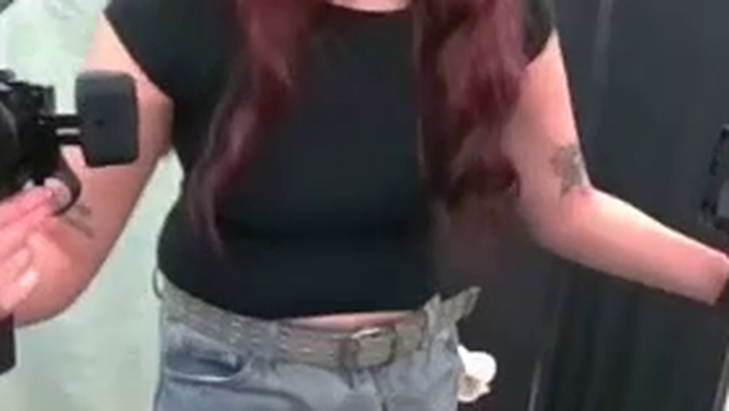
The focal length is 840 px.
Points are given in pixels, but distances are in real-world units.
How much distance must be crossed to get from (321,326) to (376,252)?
0.081 m

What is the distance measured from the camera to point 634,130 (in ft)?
8.029

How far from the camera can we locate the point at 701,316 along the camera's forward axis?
7.469 ft

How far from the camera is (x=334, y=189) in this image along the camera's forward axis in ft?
2.314

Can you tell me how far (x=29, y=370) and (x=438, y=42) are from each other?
5.784ft

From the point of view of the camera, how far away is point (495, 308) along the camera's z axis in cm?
262.5

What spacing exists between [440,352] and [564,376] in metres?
1.962

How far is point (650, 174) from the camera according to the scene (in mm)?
2400

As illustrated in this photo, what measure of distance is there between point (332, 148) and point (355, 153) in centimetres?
2.1

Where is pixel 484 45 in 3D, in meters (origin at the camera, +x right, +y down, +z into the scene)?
(0.095, -0.128, 0.706)

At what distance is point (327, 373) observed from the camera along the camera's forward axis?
2.391 feet

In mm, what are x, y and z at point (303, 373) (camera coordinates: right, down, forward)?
(-54, 147, 721)

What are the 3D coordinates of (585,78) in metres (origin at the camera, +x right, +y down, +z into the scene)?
(0.637, -0.362, 2.558)

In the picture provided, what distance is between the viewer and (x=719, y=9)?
87.92 inches

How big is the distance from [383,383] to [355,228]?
5.83 inches

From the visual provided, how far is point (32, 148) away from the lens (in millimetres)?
494

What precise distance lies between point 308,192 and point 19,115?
0.886 ft

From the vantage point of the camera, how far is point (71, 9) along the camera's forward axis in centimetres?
202.5
